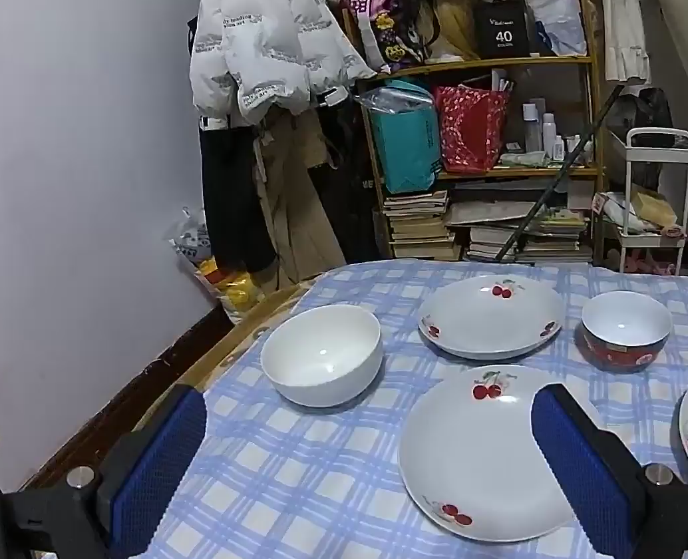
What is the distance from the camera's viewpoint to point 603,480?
6.1 cm

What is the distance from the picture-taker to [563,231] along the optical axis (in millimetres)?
1100

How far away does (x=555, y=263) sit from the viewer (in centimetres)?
115.8

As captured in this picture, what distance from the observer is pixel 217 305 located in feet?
4.701

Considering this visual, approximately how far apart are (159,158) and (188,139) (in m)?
0.135

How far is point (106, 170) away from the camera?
102.1 cm

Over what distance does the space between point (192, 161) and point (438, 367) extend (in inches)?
44.93

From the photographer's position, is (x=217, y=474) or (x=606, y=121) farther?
(x=606, y=121)

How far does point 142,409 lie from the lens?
1138 millimetres

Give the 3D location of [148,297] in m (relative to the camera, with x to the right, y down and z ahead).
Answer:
(-0.610, 0.056, 1.181)

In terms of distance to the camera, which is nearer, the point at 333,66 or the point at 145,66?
the point at 333,66

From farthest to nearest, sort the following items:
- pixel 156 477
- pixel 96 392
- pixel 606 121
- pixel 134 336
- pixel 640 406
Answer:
pixel 134 336 > pixel 96 392 > pixel 606 121 > pixel 640 406 > pixel 156 477

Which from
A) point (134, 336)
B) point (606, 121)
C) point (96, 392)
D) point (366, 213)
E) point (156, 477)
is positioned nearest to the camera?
point (156, 477)

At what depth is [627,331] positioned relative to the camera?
0.408m

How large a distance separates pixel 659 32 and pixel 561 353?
4.007 feet

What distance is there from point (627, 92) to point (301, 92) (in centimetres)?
83.8

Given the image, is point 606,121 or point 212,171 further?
point 212,171

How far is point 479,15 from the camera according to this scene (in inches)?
35.94

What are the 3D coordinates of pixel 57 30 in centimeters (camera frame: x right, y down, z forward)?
(-82.8, -69.3, 78.7)

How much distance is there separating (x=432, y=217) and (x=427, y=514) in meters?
1.024

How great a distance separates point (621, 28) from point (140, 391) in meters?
1.709

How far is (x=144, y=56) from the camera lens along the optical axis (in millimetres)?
1057

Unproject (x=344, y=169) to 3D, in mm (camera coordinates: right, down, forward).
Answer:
(-1, -358, 1307)
